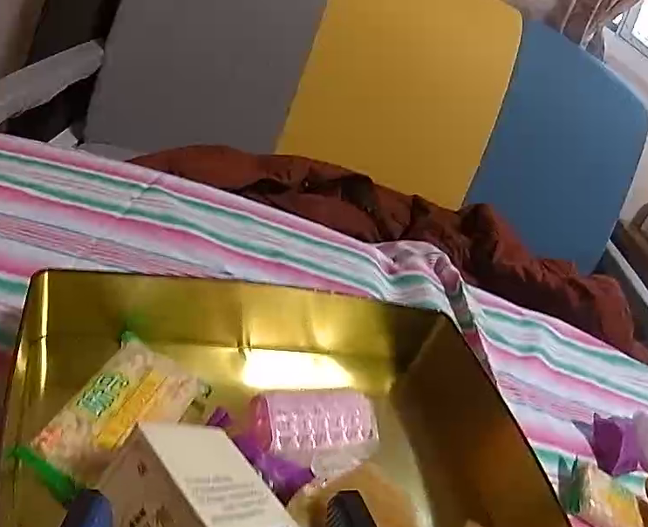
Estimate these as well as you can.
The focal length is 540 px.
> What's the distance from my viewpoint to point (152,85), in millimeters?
Roughly 947 millimeters
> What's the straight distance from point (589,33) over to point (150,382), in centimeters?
Roughly 122.4 centimeters
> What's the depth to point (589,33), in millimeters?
Roughly 1050 millimeters
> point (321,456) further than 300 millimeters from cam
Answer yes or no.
No
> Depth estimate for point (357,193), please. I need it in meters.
Roughly 0.751 meters
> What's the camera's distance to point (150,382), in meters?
Roughly 0.259 meters
